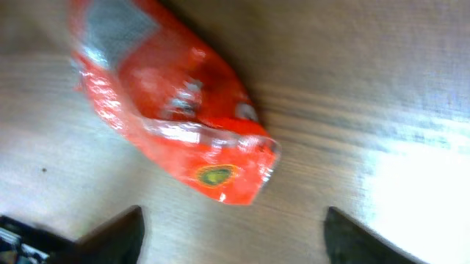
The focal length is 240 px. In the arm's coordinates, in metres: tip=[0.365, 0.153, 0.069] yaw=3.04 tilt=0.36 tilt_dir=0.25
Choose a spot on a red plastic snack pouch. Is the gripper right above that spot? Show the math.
Red plastic snack pouch: pixel (162, 86)
Going straight down, the gripper lands at: (260, 153)
Offset right in the image ≈ -0.048 m
Offset up in the image ≈ 0.036 m
Image right, in the arm's axes = (cos(yaw), sin(yaw)) = (cos(3.04), sin(3.04)) = (-0.995, 0.101)
Image up, in the arm's axes = (-sin(yaw), cos(yaw)) = (-0.101, -0.995)
Move = offset right × image right + offset up × image up = -0.048 × (-0.995, 0.101) + 0.036 × (-0.101, -0.995) = (0.044, -0.041) m
Target = tip + move = (0.365, 0.153) + (0.044, -0.041) = (0.409, 0.112) m
Distance to move = √(0.044² + (-0.041)²) = 0.060 m
Lined up (within 0.02 m)? 0.060 ≥ 0.02, so no
